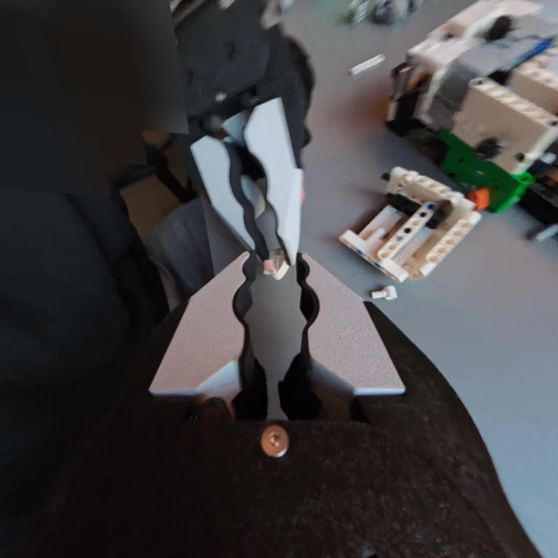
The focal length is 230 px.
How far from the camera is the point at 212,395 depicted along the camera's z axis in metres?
0.065

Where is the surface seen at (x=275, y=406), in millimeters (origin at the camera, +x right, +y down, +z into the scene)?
(-2, 89, 164)

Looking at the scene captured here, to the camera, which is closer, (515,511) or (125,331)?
(515,511)

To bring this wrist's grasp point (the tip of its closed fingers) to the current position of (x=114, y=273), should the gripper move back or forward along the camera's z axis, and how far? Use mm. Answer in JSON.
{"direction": "forward", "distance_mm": 115}

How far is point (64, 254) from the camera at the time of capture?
0.203 meters

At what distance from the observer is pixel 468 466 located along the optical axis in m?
0.049

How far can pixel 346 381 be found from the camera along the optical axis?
0.065 meters

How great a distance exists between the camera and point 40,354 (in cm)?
18.2

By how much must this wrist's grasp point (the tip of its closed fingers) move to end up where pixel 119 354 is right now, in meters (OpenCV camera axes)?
(-0.163, 0.093, 0.087)

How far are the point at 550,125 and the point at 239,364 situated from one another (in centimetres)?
19.4

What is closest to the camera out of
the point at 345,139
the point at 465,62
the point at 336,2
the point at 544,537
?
the point at 544,537

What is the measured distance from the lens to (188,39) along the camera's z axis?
13.7 centimetres

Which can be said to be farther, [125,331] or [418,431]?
[125,331]

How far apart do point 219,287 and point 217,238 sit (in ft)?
0.448

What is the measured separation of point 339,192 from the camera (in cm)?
21.2

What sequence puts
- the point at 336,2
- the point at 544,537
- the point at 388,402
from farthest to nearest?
1. the point at 336,2
2. the point at 544,537
3. the point at 388,402

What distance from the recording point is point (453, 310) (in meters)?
0.158

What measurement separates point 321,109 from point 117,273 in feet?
0.970

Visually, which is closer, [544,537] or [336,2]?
[544,537]

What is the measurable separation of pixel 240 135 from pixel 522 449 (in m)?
0.258

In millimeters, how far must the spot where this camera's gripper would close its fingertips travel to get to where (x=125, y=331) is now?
203

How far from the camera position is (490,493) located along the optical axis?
1.78 inches

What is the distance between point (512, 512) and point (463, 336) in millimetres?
132

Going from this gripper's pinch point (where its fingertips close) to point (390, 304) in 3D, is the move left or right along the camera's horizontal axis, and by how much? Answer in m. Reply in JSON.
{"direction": "right", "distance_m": 0.082}

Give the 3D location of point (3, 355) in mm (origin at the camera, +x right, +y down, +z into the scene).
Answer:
(-192, 54, 163)

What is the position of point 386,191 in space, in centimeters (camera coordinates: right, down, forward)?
(9.2, -7.5, 20.1)

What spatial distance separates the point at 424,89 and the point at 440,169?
0.061 metres
